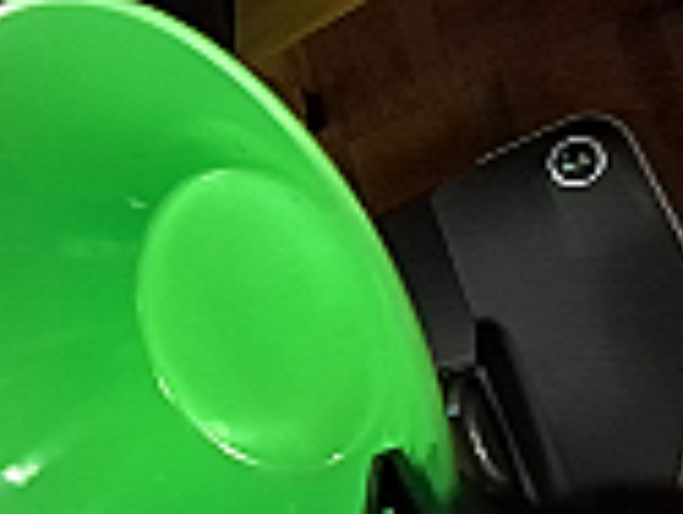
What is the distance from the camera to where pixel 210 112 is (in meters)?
0.142

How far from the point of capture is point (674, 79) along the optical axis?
2.396ft

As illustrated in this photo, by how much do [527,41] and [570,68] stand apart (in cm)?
8.7

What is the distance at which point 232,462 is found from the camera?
18.1 cm

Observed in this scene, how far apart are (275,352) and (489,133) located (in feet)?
2.613

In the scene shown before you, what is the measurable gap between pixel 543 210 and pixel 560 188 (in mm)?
29

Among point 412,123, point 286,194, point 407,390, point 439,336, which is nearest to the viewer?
point 407,390

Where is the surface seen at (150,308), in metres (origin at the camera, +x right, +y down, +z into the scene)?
(-0.075, 0.020, 0.192)

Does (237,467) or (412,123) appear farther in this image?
(412,123)

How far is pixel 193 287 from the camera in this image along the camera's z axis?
0.180m

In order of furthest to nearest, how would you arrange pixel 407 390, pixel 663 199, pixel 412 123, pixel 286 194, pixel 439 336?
1. pixel 412 123
2. pixel 439 336
3. pixel 663 199
4. pixel 286 194
5. pixel 407 390

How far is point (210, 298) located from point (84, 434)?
6.9cm

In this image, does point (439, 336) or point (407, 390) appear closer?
point (407, 390)

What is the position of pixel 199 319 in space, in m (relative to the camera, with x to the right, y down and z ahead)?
(-0.052, 0.023, 0.181)

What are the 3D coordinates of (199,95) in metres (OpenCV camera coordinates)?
(-0.039, -0.045, 0.137)

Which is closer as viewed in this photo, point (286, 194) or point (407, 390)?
point (407, 390)

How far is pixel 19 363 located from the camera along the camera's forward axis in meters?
0.177

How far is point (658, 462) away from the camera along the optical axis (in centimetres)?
49.0

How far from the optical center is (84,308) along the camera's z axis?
0.187 meters

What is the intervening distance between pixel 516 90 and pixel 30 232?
830 mm

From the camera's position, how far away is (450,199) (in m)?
0.620

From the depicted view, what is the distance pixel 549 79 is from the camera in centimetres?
81.6

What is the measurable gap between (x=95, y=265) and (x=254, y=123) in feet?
0.308
